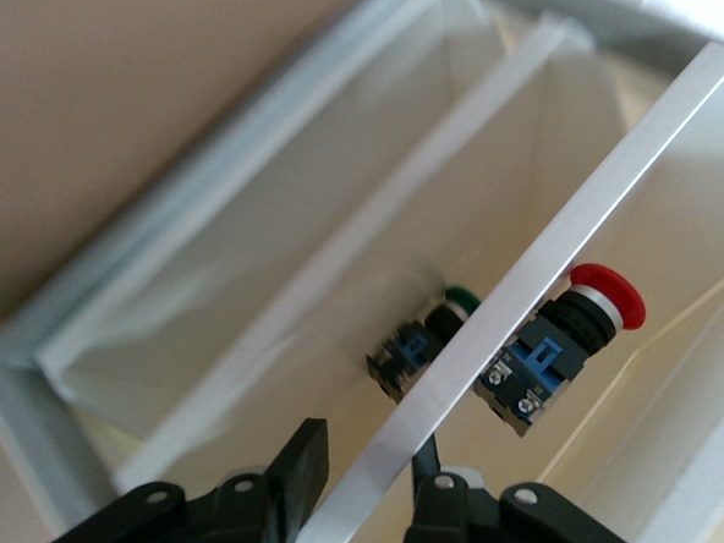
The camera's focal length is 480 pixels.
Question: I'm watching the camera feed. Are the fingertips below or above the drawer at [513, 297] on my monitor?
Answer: below

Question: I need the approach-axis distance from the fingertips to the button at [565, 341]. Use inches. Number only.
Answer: 1.8

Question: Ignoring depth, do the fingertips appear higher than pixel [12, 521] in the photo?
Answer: yes

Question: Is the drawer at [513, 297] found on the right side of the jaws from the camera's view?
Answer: yes

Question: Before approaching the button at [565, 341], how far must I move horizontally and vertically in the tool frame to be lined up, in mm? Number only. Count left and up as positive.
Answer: [-85, 25]

